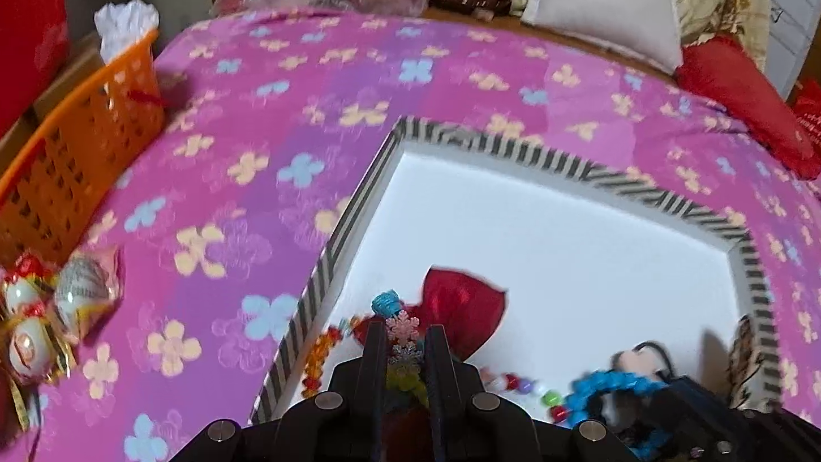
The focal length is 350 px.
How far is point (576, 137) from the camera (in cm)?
28.4
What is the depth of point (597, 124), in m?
0.296
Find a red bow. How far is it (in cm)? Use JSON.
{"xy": [456, 300], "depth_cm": 17.5}
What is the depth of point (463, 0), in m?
0.580
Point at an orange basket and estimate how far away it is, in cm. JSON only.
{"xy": [123, 127], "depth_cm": 26.0}
